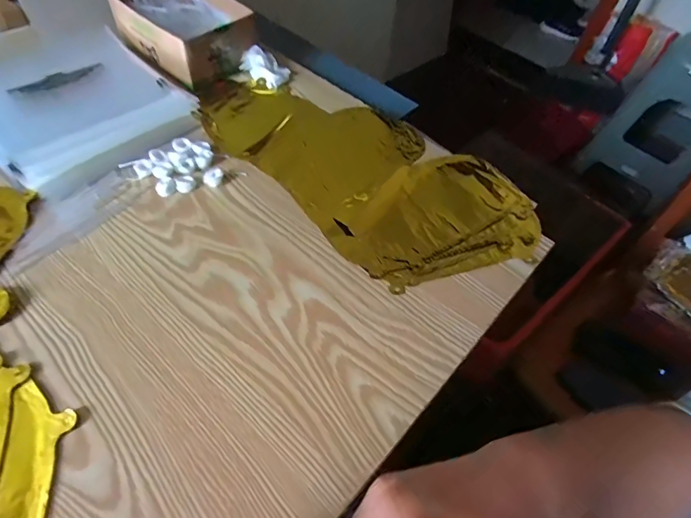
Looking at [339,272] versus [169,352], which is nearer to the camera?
[169,352]

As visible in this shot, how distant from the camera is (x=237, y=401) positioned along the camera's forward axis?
352 millimetres

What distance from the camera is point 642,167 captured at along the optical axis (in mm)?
1951

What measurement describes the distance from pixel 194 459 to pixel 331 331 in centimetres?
15.1

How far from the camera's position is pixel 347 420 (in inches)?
13.65

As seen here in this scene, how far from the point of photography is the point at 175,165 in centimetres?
49.9

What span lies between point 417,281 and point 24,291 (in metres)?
0.38

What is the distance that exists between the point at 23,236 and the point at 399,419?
1.355 feet

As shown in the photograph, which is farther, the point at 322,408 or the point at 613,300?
the point at 613,300

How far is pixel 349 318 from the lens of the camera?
0.40m

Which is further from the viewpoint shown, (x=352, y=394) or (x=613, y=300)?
(x=613, y=300)

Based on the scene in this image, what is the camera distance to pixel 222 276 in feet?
1.38

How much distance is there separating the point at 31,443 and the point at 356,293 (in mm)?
287

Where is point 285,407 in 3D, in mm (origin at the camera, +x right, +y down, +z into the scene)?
(-50, 123, 350)

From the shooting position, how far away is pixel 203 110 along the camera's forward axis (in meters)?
0.56

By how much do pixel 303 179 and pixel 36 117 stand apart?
333 millimetres

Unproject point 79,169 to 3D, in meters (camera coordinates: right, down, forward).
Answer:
(-0.300, -0.101, 0.480)

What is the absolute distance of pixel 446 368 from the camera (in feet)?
1.24

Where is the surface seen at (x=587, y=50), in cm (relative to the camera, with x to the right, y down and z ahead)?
(99.3, -85.4, 173.8)

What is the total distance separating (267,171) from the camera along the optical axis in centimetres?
51.9

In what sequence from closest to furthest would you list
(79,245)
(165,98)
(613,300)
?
(79,245) < (165,98) < (613,300)

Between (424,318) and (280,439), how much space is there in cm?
17.1

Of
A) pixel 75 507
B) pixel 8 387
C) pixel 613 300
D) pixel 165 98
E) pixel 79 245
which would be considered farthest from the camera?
pixel 613 300
